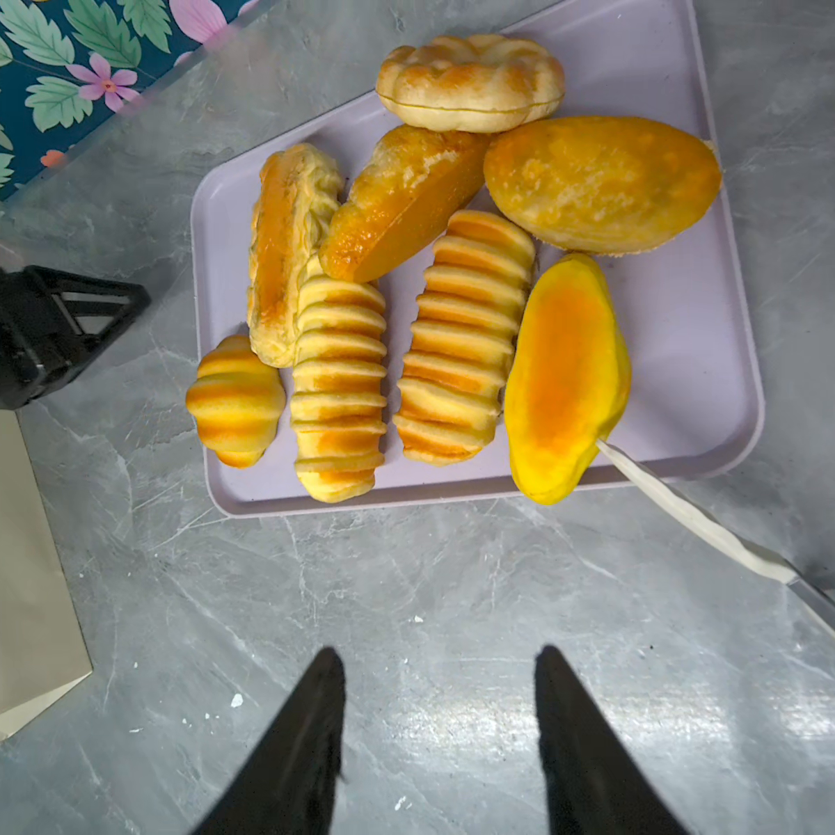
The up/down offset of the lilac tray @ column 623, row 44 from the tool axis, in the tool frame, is 0.14 m up.
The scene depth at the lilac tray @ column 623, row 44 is 0.28 m.
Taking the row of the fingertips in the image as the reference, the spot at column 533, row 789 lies below it.
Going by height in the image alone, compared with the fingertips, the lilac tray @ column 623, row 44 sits higher.
